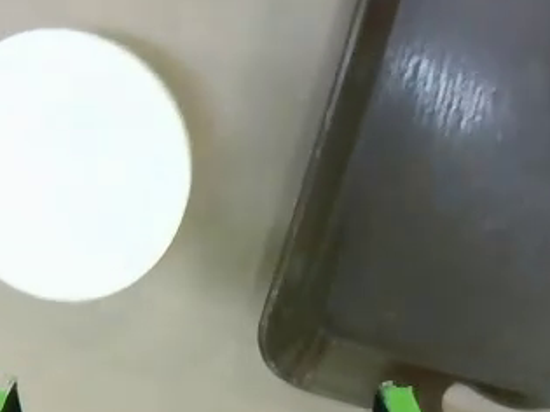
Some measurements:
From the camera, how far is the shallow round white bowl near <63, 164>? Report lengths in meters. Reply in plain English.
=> The distance between the lens and the shallow round white bowl near <63, 164> is 0.24m.
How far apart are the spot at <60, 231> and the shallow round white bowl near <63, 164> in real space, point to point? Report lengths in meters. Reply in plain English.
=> From the spot at <60, 231> to the shallow round white bowl near <63, 164> it is 0.03m.
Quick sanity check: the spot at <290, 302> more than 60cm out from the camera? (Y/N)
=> N
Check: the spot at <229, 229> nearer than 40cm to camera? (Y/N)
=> Y
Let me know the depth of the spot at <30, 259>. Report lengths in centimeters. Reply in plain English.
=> The depth of the spot at <30, 259> is 25cm.
